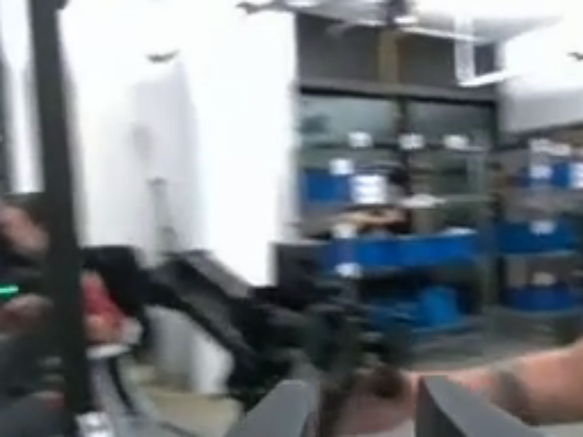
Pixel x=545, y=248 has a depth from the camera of 210 inches.
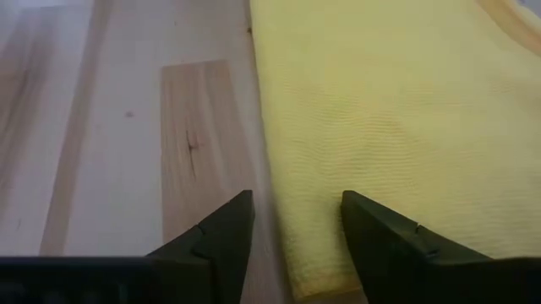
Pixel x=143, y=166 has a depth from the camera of 5 inches.
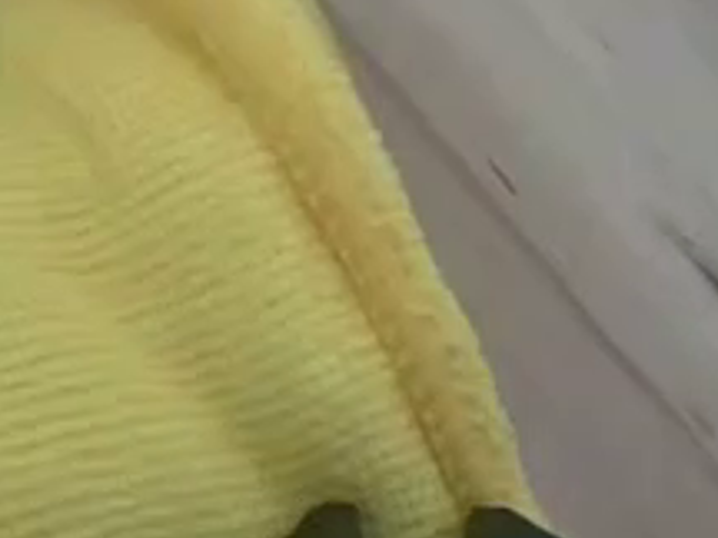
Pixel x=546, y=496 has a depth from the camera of 5 inches.
